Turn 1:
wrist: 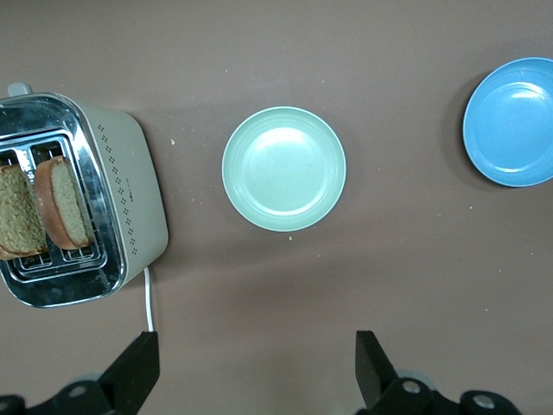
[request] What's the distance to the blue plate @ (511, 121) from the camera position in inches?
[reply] about 21.1 inches
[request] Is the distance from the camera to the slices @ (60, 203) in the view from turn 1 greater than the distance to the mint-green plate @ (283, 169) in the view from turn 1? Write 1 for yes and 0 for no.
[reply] 0
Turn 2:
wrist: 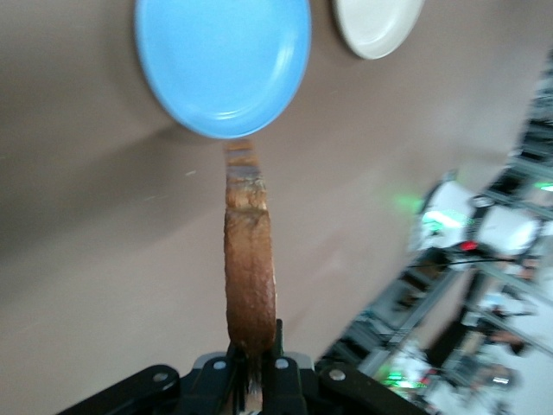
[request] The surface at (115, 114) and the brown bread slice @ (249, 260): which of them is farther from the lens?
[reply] the surface at (115, 114)
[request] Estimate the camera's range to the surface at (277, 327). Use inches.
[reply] about 6.1 inches
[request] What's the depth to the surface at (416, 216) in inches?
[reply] about 34.5 inches
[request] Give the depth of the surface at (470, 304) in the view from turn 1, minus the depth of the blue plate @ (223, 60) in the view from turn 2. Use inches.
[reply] 9.7 inches
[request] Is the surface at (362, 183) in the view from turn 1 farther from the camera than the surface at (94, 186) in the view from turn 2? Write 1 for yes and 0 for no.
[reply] 1
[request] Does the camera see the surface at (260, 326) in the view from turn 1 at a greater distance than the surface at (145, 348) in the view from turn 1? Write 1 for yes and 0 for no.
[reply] 1
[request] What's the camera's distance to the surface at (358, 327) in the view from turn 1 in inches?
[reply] about 23.9 inches
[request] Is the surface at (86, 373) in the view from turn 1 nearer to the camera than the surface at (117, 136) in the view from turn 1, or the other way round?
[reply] the surface at (117, 136) in the view from turn 1
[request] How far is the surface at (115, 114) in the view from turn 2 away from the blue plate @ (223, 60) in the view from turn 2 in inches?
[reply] about 4.9 inches
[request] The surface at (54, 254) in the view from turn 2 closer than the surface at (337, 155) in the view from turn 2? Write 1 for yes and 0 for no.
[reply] 1
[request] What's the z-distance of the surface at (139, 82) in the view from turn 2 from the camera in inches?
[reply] about 12.5 inches
